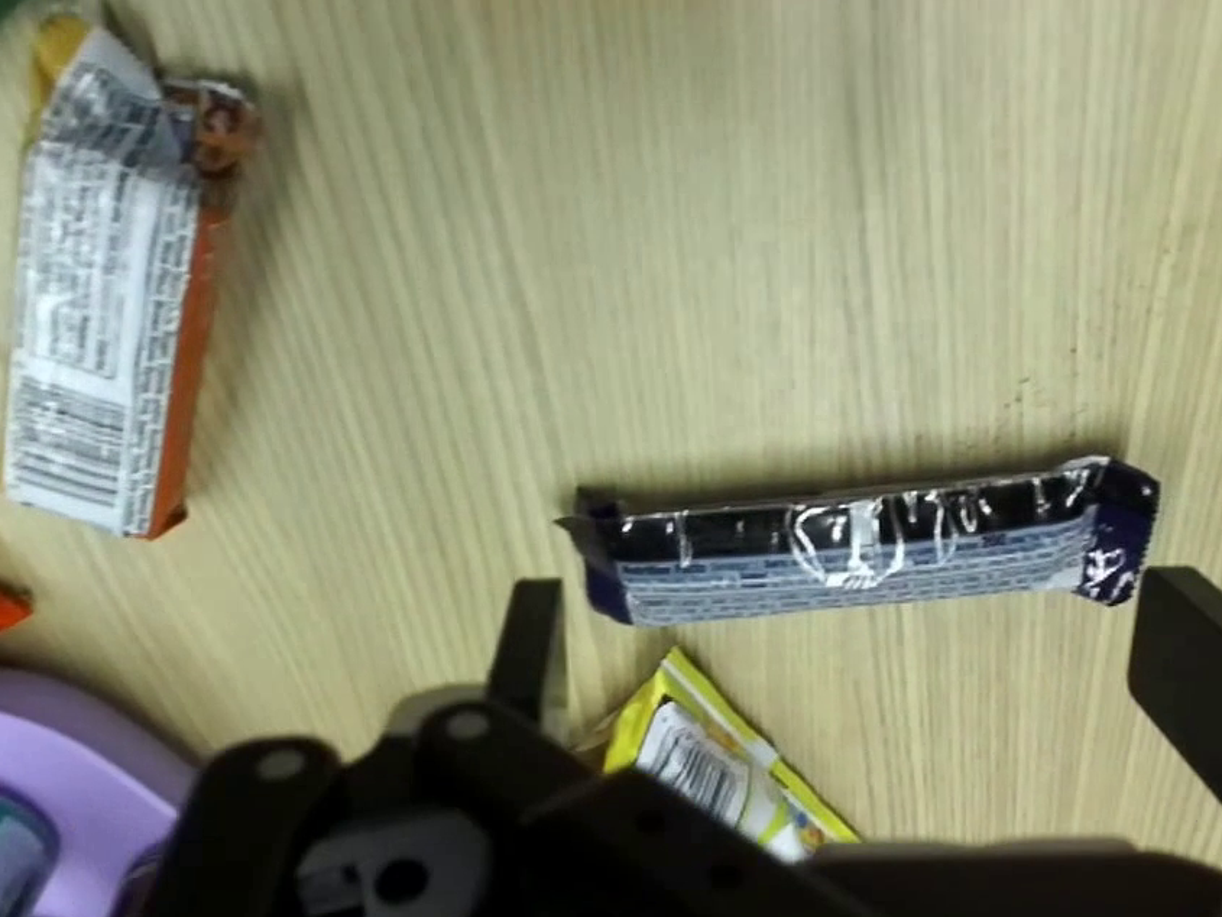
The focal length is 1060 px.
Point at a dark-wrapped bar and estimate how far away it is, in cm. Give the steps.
Location: (859, 550)
Endpoints: (580, 554), (1152, 528)
Span in the image = sqrt((1152 - 580)**2 + (554 - 528)**2) = 573 px
True span ~ 15.5 cm
Depth = focal length * true span / span in the image = 1060 * 15.5 / 573 = 28.7 cm
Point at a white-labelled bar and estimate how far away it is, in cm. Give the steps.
Location: (96, 307)
Endpoints: (97, 528), (151, 66)
Span in the image = sqrt((151 - 97)**2 + (528 - 66)**2) = 465 px
True span ~ 11.4 cm
Depth = focal length * true span / span in the image = 1060 * 11.4 / 465 = 26.0 cm
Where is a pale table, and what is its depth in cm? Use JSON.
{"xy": [729, 278], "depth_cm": 26.5}
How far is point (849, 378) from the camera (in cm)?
28.1
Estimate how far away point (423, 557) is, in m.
0.313
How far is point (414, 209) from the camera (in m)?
0.255
